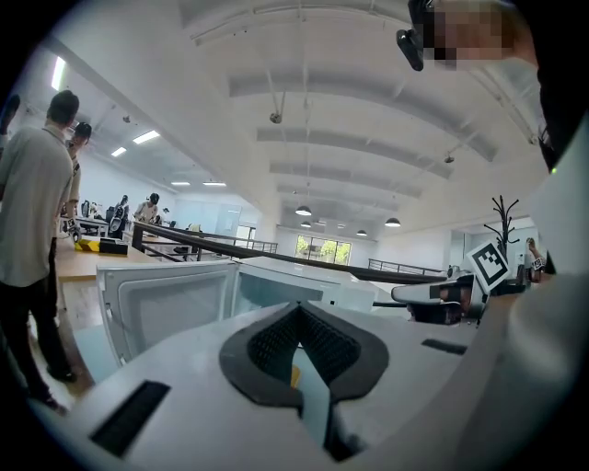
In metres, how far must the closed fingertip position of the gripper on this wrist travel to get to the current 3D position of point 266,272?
0.335

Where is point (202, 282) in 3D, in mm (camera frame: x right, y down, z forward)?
(-238, 124, 304)

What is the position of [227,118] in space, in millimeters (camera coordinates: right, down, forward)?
(-1305, -2234, 2047)

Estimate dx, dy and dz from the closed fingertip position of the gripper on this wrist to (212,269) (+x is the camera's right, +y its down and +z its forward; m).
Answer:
(-0.229, 0.041, 0.220)

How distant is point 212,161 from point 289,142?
2.045 metres

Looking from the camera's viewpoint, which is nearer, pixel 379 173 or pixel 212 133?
pixel 212 133

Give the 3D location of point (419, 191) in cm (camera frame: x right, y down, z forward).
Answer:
(470.2, -162.9, 416.1)

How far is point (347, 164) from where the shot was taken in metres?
3.906

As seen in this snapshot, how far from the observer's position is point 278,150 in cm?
377.9

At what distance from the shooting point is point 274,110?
2413mm

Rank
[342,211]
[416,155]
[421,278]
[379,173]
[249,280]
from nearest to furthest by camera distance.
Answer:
[249,280], [421,278], [416,155], [379,173], [342,211]

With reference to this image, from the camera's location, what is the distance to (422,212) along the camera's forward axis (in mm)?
4260

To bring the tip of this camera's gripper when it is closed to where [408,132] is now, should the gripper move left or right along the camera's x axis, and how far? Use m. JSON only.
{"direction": "right", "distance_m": 2.503}

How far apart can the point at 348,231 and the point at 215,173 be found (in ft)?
19.116

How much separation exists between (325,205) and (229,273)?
6331 mm

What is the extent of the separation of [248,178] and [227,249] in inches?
125.45

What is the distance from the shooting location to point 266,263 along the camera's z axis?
512 millimetres

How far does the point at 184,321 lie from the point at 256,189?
4.303 metres

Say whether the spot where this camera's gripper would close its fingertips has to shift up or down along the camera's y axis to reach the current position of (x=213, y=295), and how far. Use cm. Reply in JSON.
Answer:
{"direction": "down", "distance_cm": 12.5}

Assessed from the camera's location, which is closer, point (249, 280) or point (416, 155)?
point (249, 280)

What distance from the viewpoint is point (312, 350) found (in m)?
0.084

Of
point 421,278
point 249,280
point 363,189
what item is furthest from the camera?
point 363,189

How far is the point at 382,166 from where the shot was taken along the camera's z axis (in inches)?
139.44

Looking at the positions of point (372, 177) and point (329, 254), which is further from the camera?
point (329, 254)

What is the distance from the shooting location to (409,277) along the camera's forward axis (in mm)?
792

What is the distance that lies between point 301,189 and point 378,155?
3344mm

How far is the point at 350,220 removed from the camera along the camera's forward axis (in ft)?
20.901
